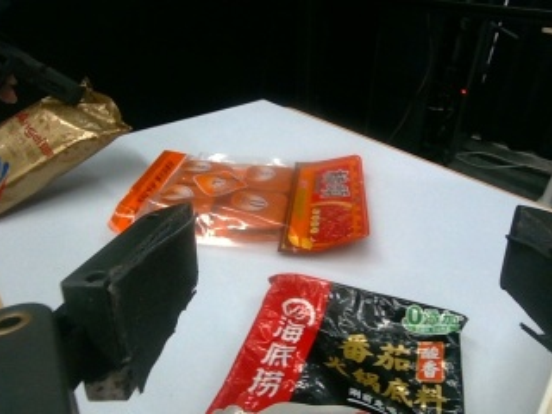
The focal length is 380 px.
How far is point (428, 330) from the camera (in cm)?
26.6
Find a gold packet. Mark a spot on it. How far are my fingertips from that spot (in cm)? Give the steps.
Where the fingertips would meet: at (341, 228), depth ≈ 11.2 cm
Gold packet: at (57, 133), depth ≈ 39.7 cm
Forward = object depth - fingertip depth = 39.7 - 11.2 = 28.5 cm
Right of the fingertips ≈ -27.9 cm
Down from the fingertips ≈ -8.4 cm
Straight-line distance = √(forward² + right² + down²) = √(28.5² + (-27.9)² + (-8.4)²) = 40.8 cm
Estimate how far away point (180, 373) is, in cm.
25.4
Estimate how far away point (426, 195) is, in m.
0.468
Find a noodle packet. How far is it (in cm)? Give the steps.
Location: (351, 349)
Edge pixels: (244, 344), (459, 344)
Size in the image = 459 - 244 = 215 px
Actual size ≈ 14.6 cm
Distance from the camera = focal length × actual size / size in the image = 380 × 14.6 / 215 = 25.8 cm
